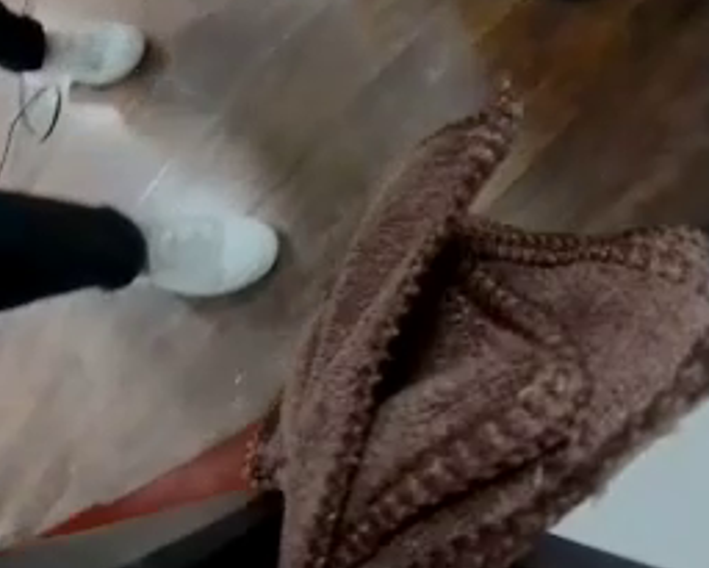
### Which of these two is further from the camera: pixel <148, 45>, pixel <364, 45>? Answer in JSON.
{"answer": "pixel <148, 45>"}

### Give me the depth of pixel <178, 112>. (Unit: inches) Answer in JSON.
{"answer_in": 20.5}

### What's the distance to pixel <632, 209> from the camera position in inches? Answer in JSON.
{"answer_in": 14.9}

### distance from pixel <632, 209> to pixel <566, 139> in inches? Answer in JSON.
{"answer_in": 3.8}

